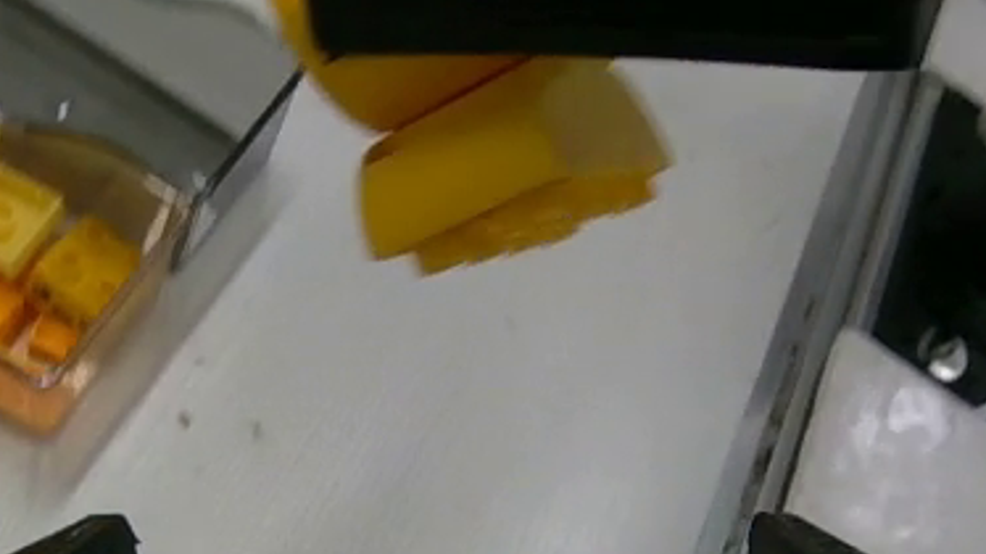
If a text caption were centered exactly between the yellow lego brick at (88, 265) and the yellow block at (380, 93), on which side of the caption would the yellow lego brick at (88, 265) be: right or left?
A) left
B) right
A
Starting at the yellow lego brick at (88, 265) in the picture, which horizontal direction leads toward the yellow block at (380, 93), left or right?
A) right
B) left
A
A helper must lay a rope straight from the camera to one object. Which requires the longest rope, the yellow lego brick at (88, 265) or the yellow block at (380, 93)?
A) the yellow lego brick
B) the yellow block
A
